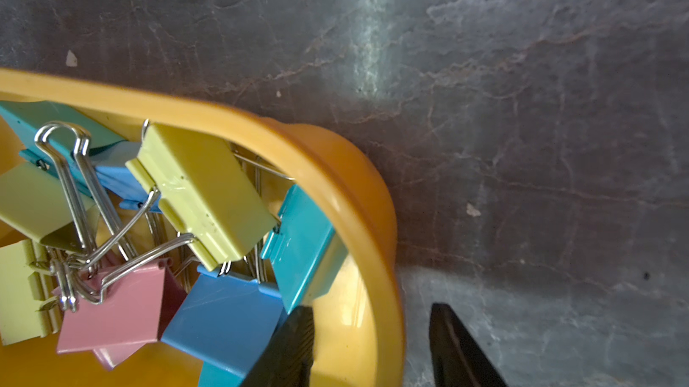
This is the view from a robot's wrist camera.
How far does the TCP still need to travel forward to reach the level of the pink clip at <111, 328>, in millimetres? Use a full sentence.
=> In the gripper's forward direction, the gap from the tips to the pink clip at <111, 328> measures 19 mm.
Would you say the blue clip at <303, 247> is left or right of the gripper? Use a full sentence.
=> To center on the blue clip at <303, 247>, the arm must translate left.
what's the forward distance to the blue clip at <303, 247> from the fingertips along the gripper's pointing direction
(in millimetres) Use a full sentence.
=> Projected onto the approach axis, the distance from the fingertips to the blue clip at <303, 247> comes to 22 mm.
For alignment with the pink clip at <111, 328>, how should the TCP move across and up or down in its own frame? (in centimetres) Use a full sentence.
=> Move the gripper 11 cm to the left and 3 cm down.
